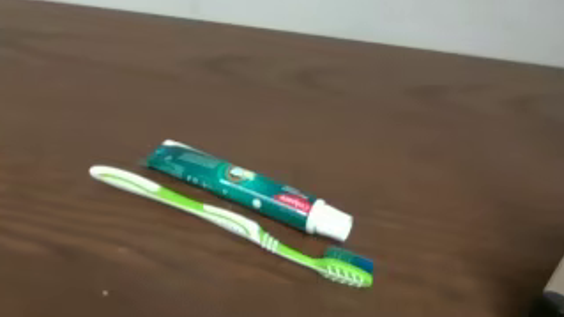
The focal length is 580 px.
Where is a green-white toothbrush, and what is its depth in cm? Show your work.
Position in the image: (343, 268)
Opposite edges: (92, 176), (371, 277)
Span in the image = sqrt((371 - 92)**2 + (277 - 176)**2) = 297 px
Actual span ~ 18.2 cm
Depth = focal length * actual span / span in the image = 580 * 18.2 / 297 = 35.5 cm
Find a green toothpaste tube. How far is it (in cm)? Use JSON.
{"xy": [289, 206], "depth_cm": 34.8}
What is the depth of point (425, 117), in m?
0.496
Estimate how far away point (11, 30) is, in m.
0.544
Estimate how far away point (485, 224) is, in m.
0.384
